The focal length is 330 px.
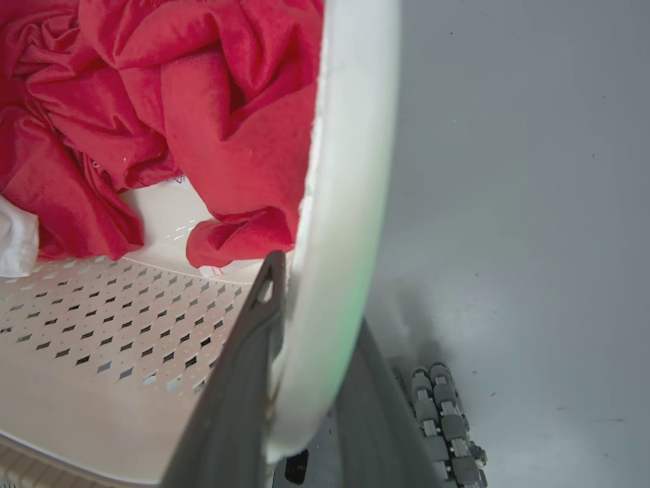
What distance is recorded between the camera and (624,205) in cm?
37.0

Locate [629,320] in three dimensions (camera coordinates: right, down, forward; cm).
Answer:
(34.7, 8.7, 40.0)

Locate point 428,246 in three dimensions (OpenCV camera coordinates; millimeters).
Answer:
(123, 2, 412)

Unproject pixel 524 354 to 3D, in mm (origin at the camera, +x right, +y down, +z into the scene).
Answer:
(243, 136, 428)

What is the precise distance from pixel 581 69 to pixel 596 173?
0.352ft

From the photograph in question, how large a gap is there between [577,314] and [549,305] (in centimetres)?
3.3

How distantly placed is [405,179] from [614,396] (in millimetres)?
372

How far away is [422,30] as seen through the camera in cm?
36.0

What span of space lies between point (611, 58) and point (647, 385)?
1.240 feet

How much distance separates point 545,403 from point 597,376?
68 millimetres

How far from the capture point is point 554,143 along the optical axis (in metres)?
0.366

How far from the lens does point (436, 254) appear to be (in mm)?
413

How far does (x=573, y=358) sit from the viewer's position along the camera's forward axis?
16.55 inches

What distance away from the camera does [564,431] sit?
17.63 inches

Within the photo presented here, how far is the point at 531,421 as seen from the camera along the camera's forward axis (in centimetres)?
45.0

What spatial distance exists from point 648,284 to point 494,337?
0.170m

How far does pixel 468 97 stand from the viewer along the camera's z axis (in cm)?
36.7

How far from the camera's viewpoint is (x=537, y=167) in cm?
37.3
